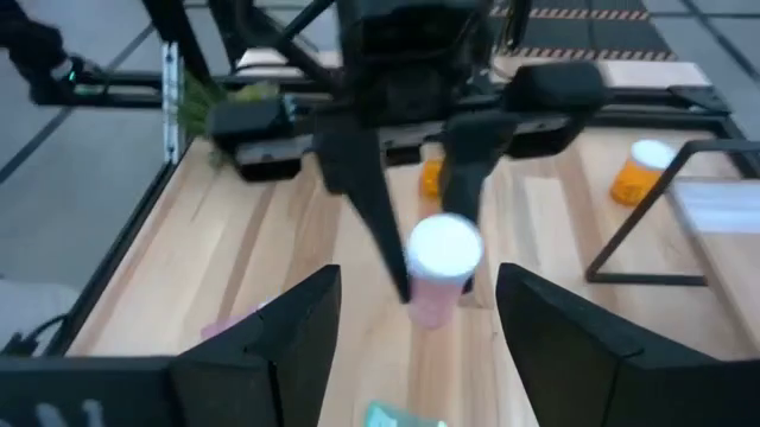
To grasp the pink bottle, the gripper must open about 2.3 cm.
The estimated depth of the pink bottle from the camera is 13.3 cm.
